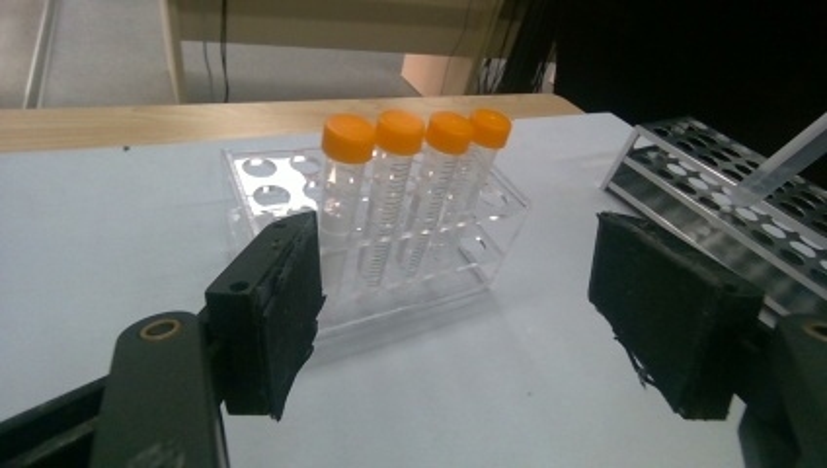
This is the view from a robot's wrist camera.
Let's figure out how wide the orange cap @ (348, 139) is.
1.9 cm
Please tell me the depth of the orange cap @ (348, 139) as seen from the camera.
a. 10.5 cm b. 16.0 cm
b
